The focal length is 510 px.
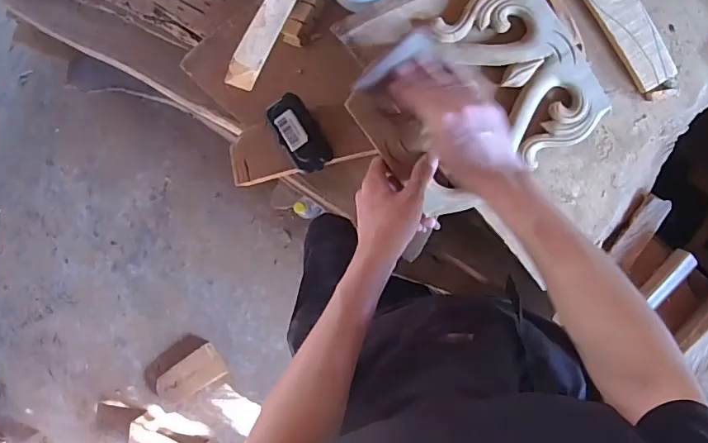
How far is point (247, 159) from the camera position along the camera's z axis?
68.1 cm

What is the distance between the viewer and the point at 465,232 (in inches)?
31.04

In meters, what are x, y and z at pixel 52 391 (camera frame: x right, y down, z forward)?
(-1.322, 0.644, 1.810)

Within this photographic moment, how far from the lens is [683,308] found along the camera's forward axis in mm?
600

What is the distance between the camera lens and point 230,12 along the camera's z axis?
73.6 centimetres

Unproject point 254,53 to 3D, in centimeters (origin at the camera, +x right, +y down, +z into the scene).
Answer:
(-11.6, -19.8, 56.1)

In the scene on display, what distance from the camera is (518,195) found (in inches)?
18.68

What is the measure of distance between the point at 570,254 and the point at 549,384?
0.408 ft

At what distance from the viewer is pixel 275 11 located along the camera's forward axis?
59.2 cm

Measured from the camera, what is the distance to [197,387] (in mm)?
1660

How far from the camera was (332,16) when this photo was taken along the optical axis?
0.682m

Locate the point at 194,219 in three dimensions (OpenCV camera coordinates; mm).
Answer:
(-532, -20, 1642)

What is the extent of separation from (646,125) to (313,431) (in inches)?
21.96

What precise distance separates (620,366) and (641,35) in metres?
0.432

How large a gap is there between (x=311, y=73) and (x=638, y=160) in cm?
45.8

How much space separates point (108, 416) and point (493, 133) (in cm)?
189.0

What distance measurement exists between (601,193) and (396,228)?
0.285 m

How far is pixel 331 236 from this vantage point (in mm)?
916
